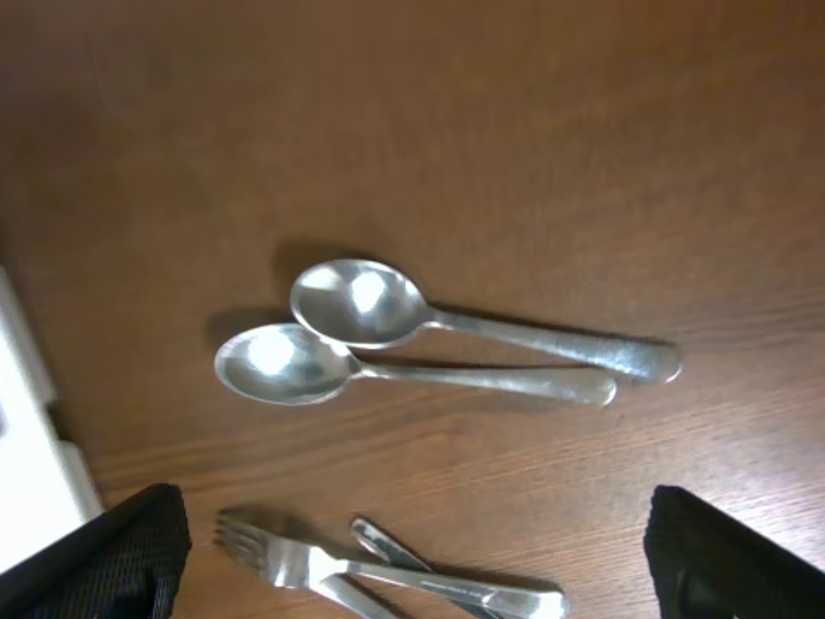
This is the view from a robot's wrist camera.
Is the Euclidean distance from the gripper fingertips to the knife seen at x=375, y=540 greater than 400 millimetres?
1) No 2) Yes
1)
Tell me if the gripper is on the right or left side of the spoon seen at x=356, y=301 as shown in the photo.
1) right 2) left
1)
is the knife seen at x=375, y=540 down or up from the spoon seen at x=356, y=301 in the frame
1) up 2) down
2)
